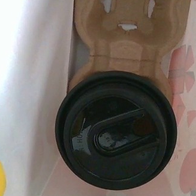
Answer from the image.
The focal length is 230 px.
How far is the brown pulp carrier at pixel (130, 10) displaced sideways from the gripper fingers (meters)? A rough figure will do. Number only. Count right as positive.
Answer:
0.02
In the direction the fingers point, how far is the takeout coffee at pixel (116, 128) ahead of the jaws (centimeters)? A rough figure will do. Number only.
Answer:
6
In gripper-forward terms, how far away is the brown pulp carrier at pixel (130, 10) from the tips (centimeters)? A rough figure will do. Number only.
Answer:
20
